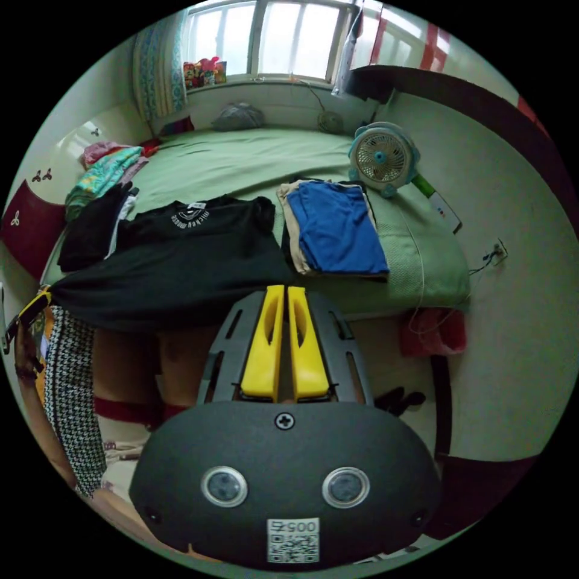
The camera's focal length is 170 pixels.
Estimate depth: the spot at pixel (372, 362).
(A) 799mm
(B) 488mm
(A)
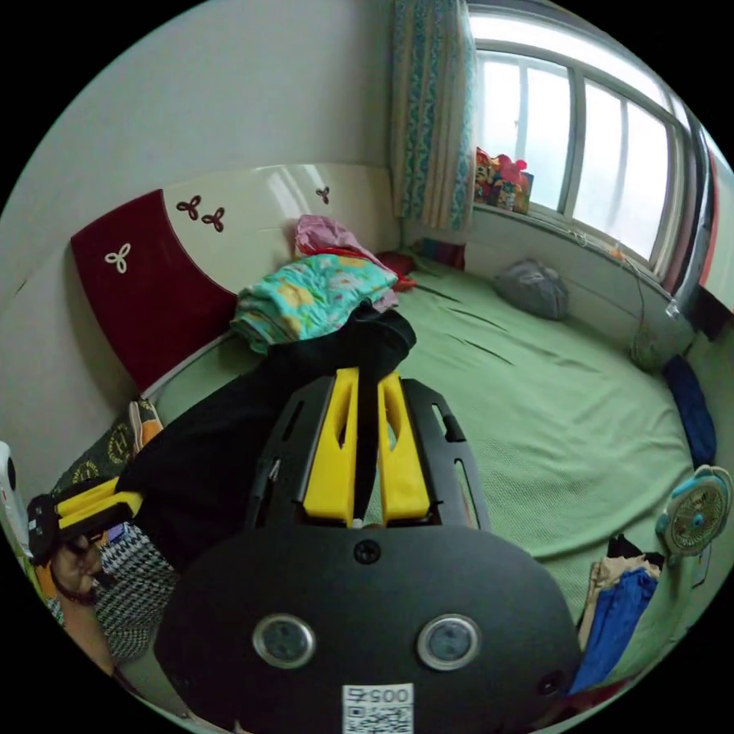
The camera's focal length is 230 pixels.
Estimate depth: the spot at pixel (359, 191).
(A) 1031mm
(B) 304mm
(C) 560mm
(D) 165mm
(A)
